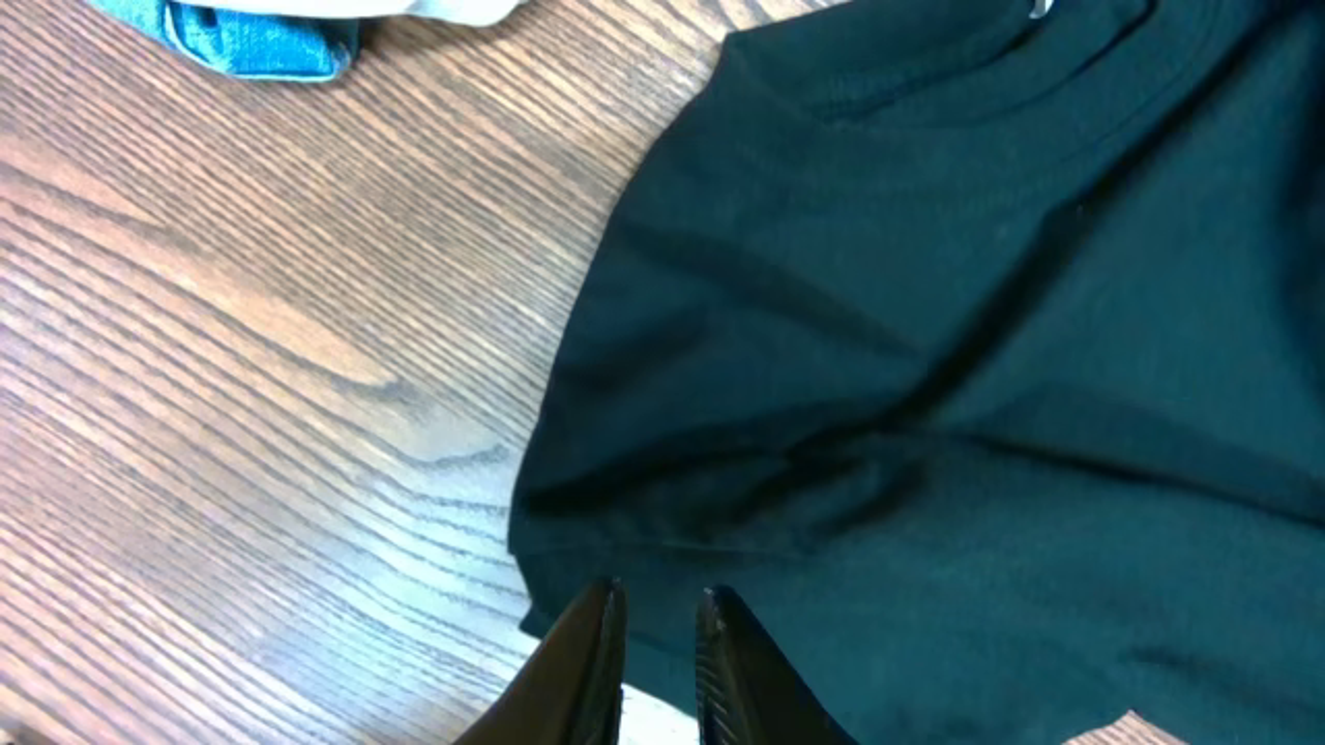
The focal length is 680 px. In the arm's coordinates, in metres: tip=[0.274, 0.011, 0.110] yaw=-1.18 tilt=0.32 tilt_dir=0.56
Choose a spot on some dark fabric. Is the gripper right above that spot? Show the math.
Dark fabric: at (936, 402)
Where the gripper would land: (683, 431)
Error right in the picture ≈ 0.077 m
Error up in the picture ≈ 0.011 m
Picture right, in the arm's axes = (cos(yaw), sin(yaw)) = (cos(-1.18), sin(-1.18)) = (0.381, -0.925)
Picture up, in the arm's axes = (-sin(yaw), cos(yaw)) = (0.925, 0.381)
Move = error right × picture right + error up × picture up = 0.077 × (0.381, -0.925) + 0.011 × (0.925, 0.381) = (0.040, -0.067) m
Goal = tip + move = (0.274, 0.011) + (0.040, -0.067) = (0.314, -0.056) m
Length of the move = √(0.040² + (-0.067)²) = 0.078 m
Lined up (within 0.02 m)? 0.078 ≥ 0.02, so no
